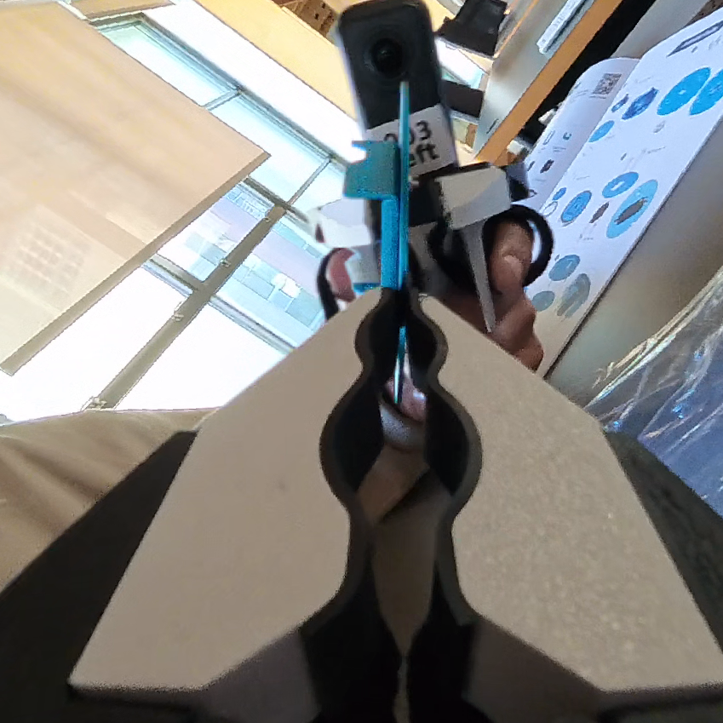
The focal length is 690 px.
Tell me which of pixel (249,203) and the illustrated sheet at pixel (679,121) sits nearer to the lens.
The illustrated sheet at pixel (679,121).

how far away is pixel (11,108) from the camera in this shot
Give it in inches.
Around 115.6 in.

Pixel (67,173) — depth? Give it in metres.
Around 2.878 m.

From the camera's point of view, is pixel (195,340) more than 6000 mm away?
No.

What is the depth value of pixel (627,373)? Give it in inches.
Around 11.1 in.

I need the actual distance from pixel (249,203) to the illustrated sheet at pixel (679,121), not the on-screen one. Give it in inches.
Around 151.3 in.

